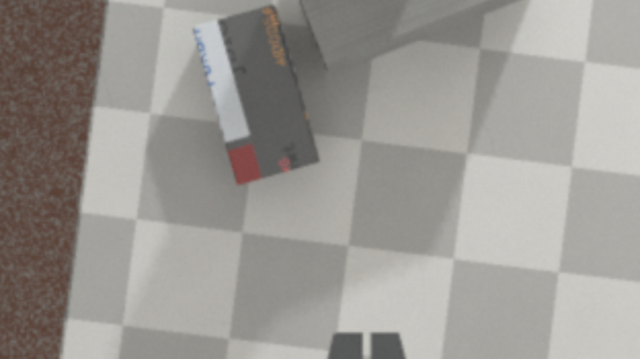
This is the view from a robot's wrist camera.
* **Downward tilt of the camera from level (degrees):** 88°
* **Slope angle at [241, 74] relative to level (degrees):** 0°
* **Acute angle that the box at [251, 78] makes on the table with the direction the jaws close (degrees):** 74°
